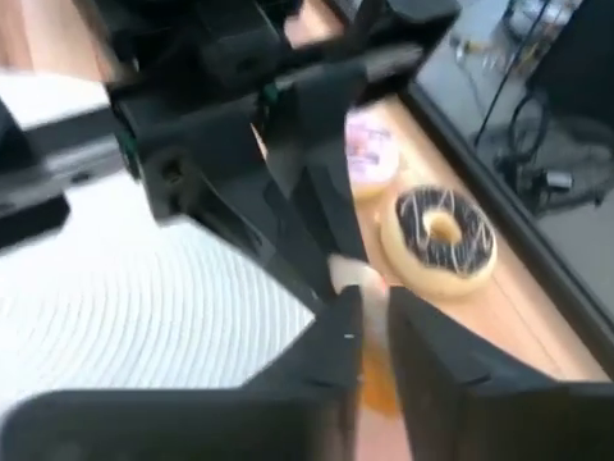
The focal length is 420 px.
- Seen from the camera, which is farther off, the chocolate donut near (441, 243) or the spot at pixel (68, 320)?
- The chocolate donut near (441, 243)
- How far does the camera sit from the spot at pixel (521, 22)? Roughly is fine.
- 99 in
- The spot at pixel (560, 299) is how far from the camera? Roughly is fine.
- 11 in
